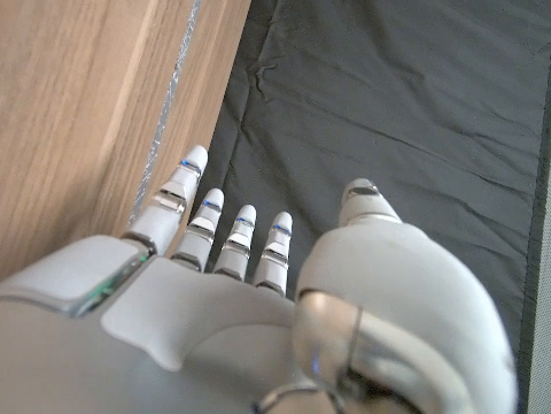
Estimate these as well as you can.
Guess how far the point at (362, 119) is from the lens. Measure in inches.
24.6 in.

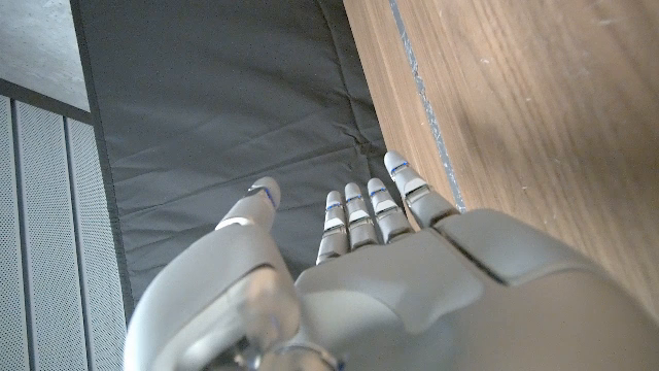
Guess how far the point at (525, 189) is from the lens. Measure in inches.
5.8 in.

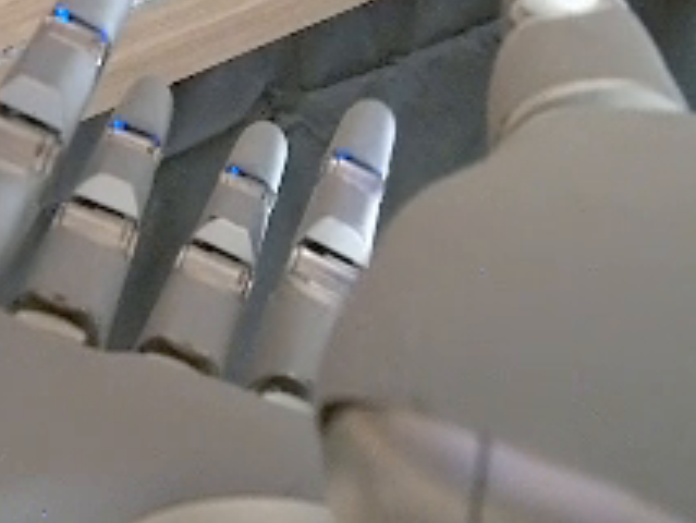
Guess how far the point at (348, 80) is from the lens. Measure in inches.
25.1 in.

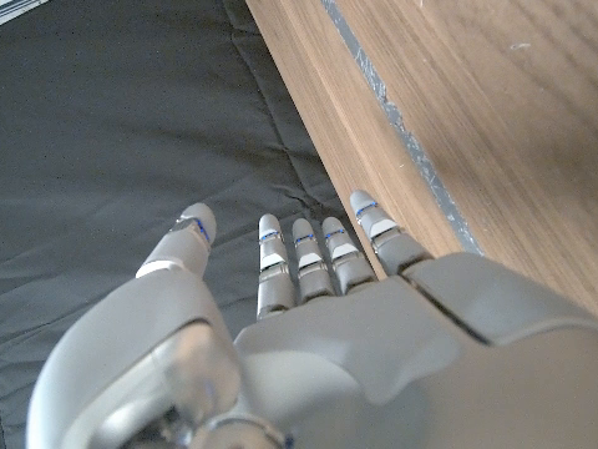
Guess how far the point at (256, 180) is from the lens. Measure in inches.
20.9 in.

